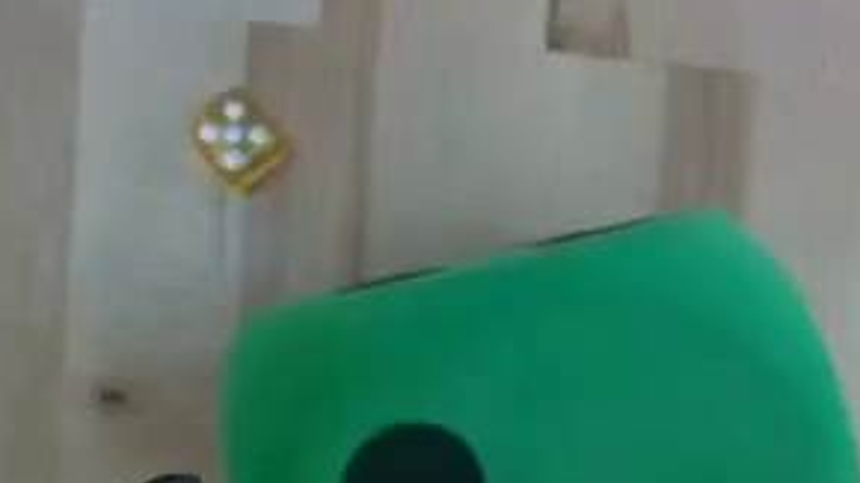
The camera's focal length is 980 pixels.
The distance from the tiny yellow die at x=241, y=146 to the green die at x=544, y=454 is 10.3 centimeters.
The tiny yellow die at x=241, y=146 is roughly 1.7 centimeters across.
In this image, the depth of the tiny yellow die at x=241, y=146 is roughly 18.4 centimeters.
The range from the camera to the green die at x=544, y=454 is 11.2 centimeters.
